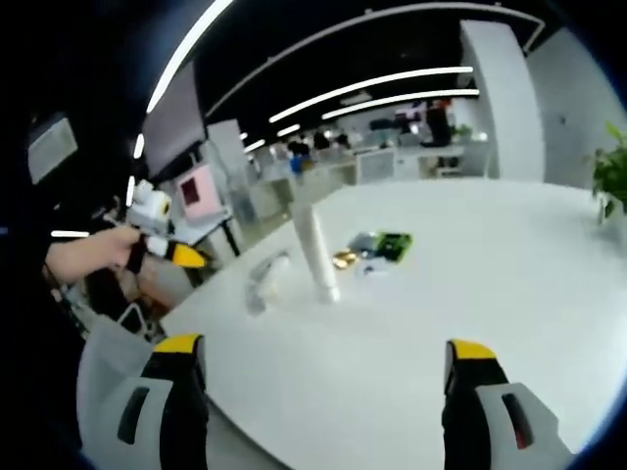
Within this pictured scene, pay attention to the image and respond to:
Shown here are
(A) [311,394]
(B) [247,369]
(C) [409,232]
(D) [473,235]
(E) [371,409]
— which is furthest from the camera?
(C) [409,232]

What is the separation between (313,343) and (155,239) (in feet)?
0.948

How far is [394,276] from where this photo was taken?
1.278 feet

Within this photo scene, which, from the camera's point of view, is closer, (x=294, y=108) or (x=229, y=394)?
(x=229, y=394)

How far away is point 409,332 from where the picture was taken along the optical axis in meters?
0.267

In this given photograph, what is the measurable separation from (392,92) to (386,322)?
527.1 centimetres

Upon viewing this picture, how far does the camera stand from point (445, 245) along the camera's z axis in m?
0.427

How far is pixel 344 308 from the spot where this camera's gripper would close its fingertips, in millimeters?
232

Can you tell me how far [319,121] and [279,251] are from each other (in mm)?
5093

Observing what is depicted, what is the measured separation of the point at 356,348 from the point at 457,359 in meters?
0.222

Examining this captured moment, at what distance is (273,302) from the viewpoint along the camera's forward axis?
420mm

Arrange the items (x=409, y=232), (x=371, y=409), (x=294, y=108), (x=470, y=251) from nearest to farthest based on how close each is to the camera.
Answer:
(x=371, y=409), (x=470, y=251), (x=409, y=232), (x=294, y=108)

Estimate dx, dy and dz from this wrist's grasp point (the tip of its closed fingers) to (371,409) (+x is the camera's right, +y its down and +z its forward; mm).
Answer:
(41, 135, 53)

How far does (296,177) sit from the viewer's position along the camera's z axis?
2.989 metres

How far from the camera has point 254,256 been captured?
675 mm

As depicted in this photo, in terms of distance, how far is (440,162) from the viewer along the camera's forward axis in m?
2.184

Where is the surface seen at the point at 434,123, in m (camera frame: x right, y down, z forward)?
(2.019, -2.272, 3.028)

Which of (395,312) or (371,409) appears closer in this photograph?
(371,409)

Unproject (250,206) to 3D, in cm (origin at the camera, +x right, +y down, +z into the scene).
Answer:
(-167.2, -85.7, 430.5)

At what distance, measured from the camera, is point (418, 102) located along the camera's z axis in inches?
143.42

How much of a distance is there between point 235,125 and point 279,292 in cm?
528.9

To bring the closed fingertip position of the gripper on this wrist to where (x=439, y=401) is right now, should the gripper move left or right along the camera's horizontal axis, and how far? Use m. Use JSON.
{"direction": "right", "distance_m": 0.117}

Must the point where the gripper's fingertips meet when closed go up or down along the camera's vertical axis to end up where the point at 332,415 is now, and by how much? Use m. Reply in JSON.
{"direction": "down", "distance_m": 0.146}

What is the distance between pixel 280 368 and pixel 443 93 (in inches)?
228.30

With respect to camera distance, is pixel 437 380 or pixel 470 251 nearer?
pixel 437 380

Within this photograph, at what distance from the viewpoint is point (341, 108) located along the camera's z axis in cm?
431.2

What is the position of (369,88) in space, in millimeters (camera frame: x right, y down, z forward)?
(1025, -3713, 3830)
